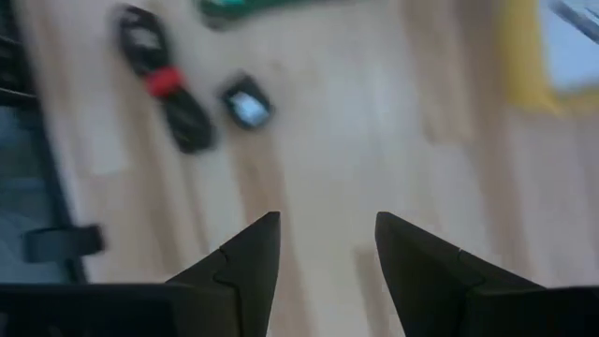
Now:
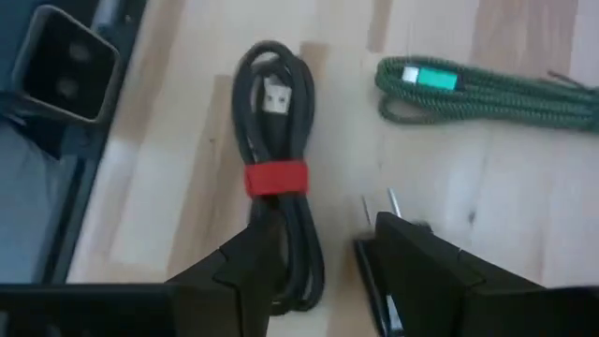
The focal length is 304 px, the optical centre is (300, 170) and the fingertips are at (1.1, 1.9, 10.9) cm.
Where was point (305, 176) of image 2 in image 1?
[179, 73]
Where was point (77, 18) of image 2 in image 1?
out of view
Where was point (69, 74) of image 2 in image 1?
[3, 69]
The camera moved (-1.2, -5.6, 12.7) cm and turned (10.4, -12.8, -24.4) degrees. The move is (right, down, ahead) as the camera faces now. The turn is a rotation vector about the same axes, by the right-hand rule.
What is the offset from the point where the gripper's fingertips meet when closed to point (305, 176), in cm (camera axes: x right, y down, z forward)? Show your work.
In image 1: (179, 73)
Lens distortion: small
Without the rotation = (179, 73) rotated by (-10.4, 12.8, 24.4) degrees = (289, 109)
Shift in y = 109 − 176 = -67 px
Pixels from centre = 109 − 170 = -61 px
Depth = (focal length × move down − pixels from centre × move ahead) ÷ shift = (304 × (-5.6) − (-61) × 12.7) ÷ (-67) = (-1702.4 − (-774.7)) ÷ (-67) = -927.7 ÷ (-67) = 13.8 cm
Right of the camera = (x − centre x) × depth ÷ focal length = (305 − 300) × 13.8 ÷ 304 = 0.2 cm
Down from the camera = (y − centre y) × depth ÷ focal length = (176 − 170) × 13.8 ÷ 304 = 0.3 cm
Offset = (right, down, depth) − fingertips = (0.2, 0.3, 13.8) − (1.1, 1.9, 10.9) = (-0.9, -1.6, 2.9) cm
Would closing now pinch that exact spot? no
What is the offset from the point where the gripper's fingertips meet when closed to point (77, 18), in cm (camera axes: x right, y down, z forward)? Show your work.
In image 1: out of view, so can't triangulate
Estimated depth ≈ 15.5 cm
Right of the camera ≈ -11.5 cm
Down from the camera ≈ -7.9 cm
Offset = (right, down, depth) − fingertips = (-11.5, -7.9, 15.5) − (1.1, 1.9, 10.9) = (-12.6, -9.8, 4.6) cm
Would closing now pinch that exact spot? no
